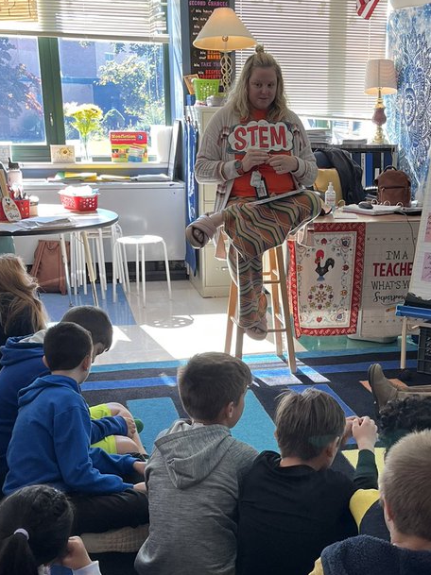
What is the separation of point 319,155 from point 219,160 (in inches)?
72.4

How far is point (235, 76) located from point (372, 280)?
2.35 m

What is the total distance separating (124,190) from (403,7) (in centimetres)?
269

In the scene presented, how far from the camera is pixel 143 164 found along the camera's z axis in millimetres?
6992

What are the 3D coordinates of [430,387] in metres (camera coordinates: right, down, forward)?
(0.99, 0.46, 3.67)

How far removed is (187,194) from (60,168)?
3.44 feet

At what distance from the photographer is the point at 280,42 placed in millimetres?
7092

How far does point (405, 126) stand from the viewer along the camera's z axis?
6.74 meters

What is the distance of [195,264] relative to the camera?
6.70 metres

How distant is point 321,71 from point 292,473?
568 cm

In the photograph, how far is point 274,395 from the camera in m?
4.05

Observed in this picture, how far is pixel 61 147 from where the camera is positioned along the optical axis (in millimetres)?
6796

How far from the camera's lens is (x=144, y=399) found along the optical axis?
4018 millimetres

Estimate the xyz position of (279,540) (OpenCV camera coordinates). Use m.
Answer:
(0.16, 0.65, 2.03)

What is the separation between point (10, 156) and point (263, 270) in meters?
3.09

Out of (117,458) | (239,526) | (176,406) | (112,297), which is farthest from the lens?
(112,297)

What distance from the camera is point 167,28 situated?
6.88 metres

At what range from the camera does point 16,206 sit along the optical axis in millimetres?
4775

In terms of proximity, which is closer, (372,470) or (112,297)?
(372,470)

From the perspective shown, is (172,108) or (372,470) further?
(172,108)

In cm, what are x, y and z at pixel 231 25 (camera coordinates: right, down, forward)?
(12, -174, 576)

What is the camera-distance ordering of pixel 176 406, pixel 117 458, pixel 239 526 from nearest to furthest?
pixel 239 526, pixel 117 458, pixel 176 406

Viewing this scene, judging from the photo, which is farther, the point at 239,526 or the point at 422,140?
the point at 422,140
